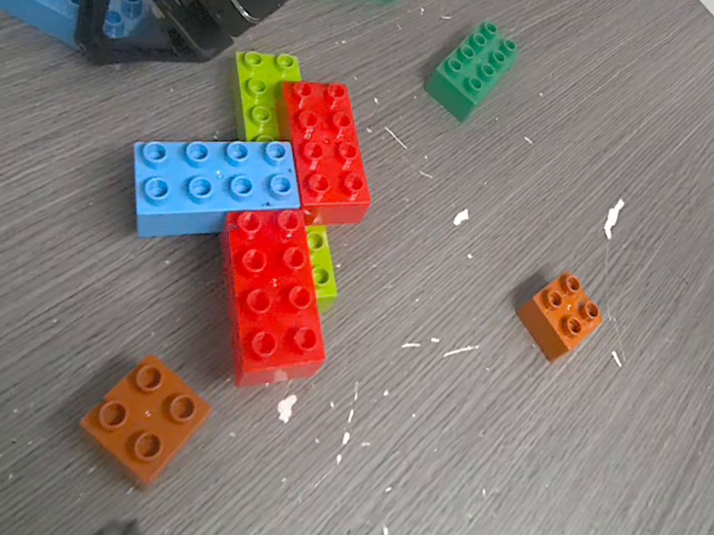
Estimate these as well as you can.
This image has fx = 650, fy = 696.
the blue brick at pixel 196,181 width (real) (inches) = 1.4
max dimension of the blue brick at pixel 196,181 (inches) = 2.5
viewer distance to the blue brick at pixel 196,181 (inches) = 10.5
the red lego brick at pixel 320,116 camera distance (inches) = 12.3
